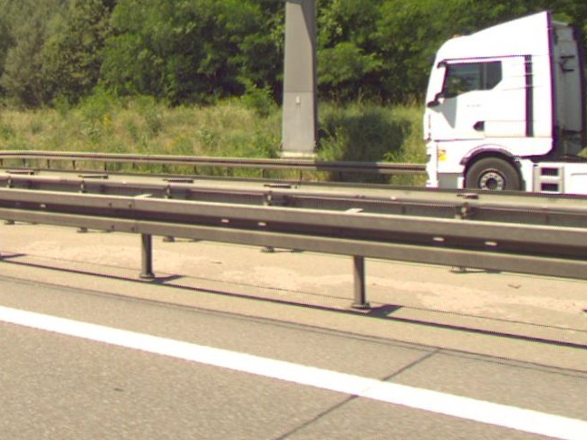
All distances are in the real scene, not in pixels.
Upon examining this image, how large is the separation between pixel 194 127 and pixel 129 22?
11.4m

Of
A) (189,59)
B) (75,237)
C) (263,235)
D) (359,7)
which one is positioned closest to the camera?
(263,235)

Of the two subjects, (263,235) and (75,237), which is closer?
(263,235)

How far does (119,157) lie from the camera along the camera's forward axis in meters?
31.9

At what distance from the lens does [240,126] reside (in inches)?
1311

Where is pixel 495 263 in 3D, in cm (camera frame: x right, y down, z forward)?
(121, 24, 616)

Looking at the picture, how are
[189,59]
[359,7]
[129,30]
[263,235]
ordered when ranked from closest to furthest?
[263,235], [359,7], [189,59], [129,30]

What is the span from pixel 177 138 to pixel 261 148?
4.56m

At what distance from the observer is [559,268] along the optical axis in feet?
19.6

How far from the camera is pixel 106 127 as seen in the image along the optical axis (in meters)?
35.8

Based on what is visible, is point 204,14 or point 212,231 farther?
point 204,14

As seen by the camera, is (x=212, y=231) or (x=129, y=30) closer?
(x=212, y=231)

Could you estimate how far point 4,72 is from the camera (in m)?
68.4

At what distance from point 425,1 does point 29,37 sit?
39163 mm

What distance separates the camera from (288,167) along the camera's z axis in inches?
1132

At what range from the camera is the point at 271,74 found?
39471mm

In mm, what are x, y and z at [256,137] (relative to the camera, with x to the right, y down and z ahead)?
(-1254, -2693, 30946)

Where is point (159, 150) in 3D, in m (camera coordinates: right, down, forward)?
(-4.90, -2.44, 33.34)

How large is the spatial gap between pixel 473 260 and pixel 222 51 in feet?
116

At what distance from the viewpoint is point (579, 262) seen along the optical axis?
19.5 feet

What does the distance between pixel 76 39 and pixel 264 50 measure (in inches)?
583

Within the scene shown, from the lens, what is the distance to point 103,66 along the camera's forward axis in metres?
48.6

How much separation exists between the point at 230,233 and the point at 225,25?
119 ft
